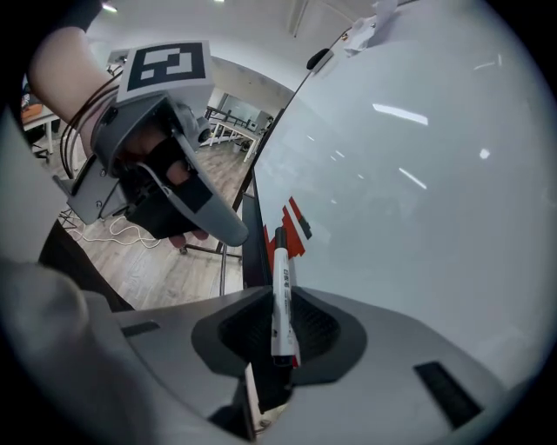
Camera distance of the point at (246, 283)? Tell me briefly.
Depth: 0.182 m.

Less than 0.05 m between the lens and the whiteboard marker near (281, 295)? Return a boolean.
false

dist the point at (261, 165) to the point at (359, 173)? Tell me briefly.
Roughly 0.456 m.

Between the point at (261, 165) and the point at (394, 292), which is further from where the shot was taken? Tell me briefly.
The point at (261, 165).

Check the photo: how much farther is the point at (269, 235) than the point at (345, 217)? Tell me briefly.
The point at (269, 235) sits 0.133 m further back.

